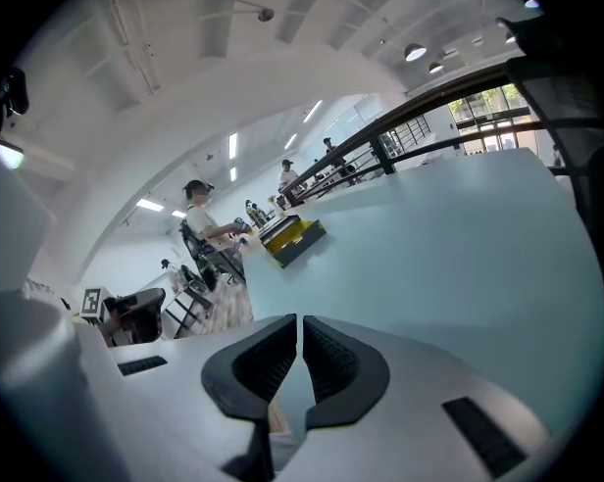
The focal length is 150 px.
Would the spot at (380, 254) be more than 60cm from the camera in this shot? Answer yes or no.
No

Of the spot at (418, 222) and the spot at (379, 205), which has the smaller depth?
spot at (418, 222)

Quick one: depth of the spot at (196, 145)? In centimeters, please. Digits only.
146.8

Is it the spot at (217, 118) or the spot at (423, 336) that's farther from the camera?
spot at (217, 118)

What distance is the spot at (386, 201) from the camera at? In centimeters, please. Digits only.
39.6

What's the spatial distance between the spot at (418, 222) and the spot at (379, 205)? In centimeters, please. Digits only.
18.2

